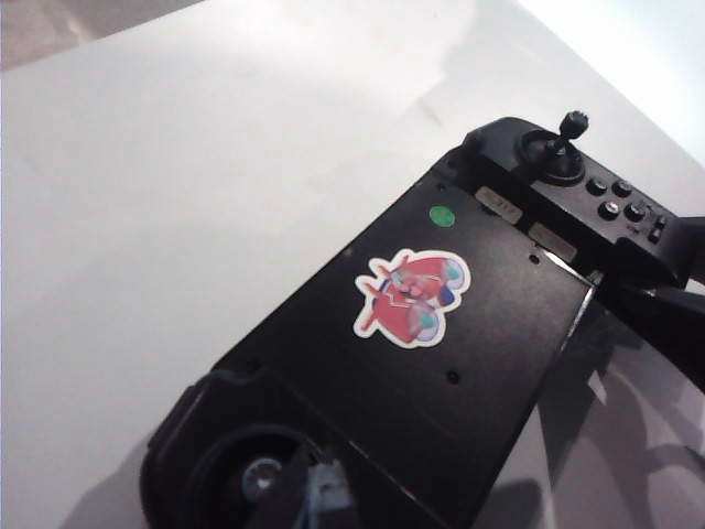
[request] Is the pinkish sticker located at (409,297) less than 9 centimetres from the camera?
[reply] No.
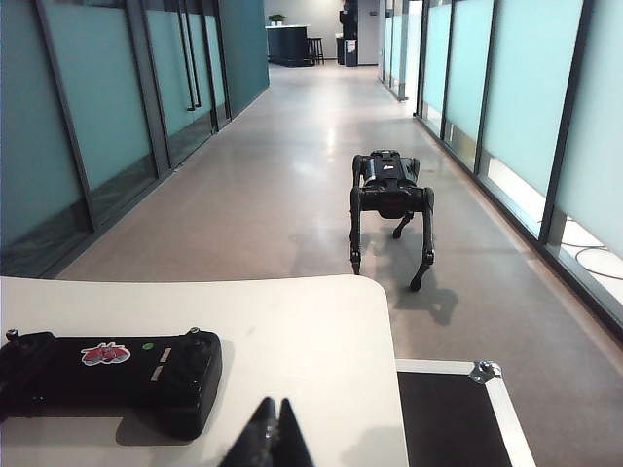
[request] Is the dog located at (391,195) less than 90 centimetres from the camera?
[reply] No.
